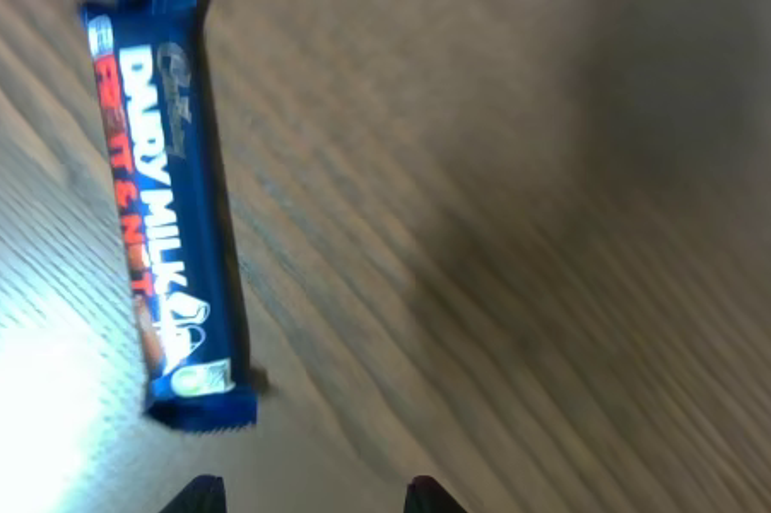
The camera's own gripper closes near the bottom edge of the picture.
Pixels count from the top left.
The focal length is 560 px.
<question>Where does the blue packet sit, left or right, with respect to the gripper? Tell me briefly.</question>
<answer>Going by the photo, left.</answer>
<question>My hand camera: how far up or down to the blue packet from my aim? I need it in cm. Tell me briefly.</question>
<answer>Just 7.4 cm up.</answer>
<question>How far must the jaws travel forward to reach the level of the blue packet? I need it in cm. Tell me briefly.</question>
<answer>Looks like 12.0 cm.</answer>
